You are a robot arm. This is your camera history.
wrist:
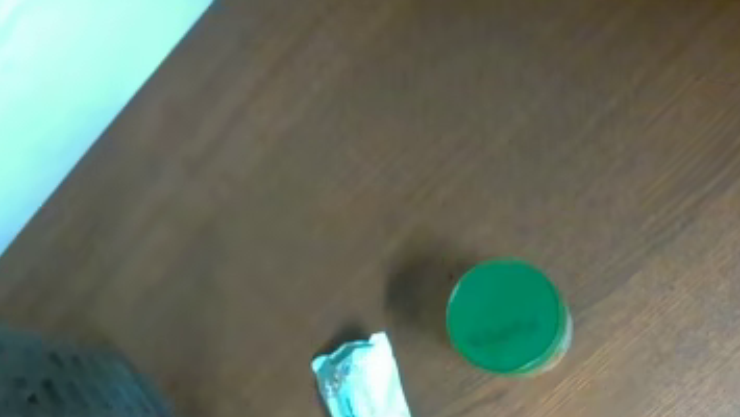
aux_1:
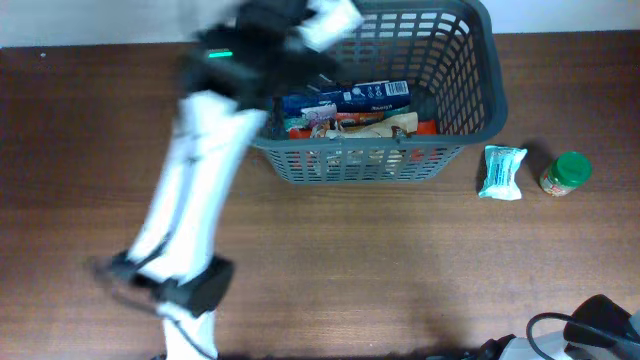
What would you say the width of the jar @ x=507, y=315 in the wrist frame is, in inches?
2.8
